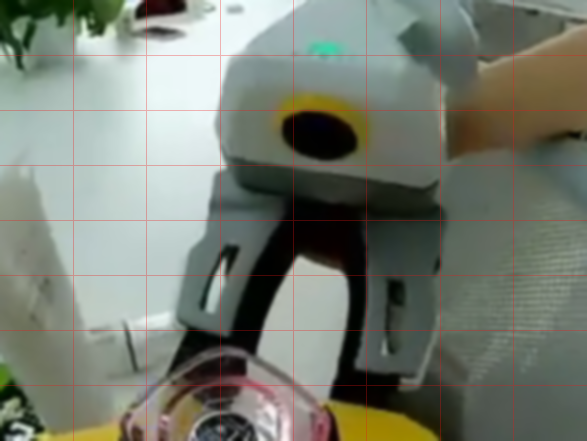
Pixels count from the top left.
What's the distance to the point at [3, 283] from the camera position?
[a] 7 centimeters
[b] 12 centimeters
[b]
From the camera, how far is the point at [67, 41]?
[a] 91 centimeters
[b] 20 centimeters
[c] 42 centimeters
[a]
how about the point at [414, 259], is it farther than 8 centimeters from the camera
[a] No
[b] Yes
[b]
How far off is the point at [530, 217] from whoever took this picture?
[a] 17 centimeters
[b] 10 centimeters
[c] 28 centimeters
[c]
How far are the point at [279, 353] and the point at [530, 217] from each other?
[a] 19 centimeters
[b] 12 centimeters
[a]
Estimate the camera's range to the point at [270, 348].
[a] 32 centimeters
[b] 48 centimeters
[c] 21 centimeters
[a]
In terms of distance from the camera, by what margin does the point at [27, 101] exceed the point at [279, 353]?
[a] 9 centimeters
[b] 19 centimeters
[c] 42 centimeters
[c]
